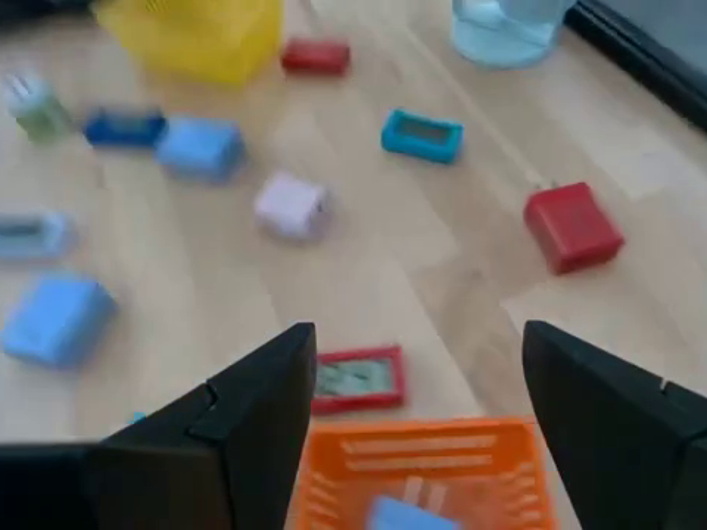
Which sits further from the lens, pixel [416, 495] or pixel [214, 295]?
pixel [214, 295]

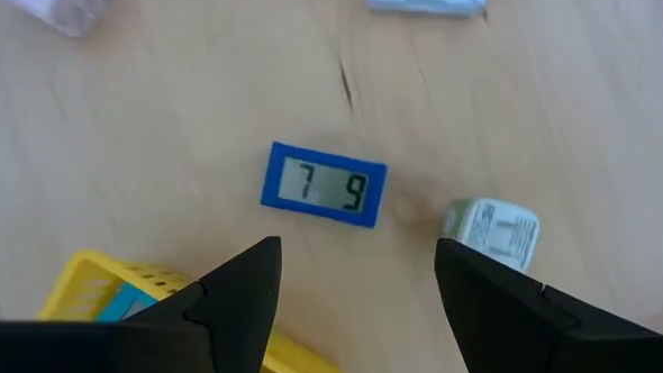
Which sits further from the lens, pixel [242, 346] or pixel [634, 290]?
pixel [634, 290]

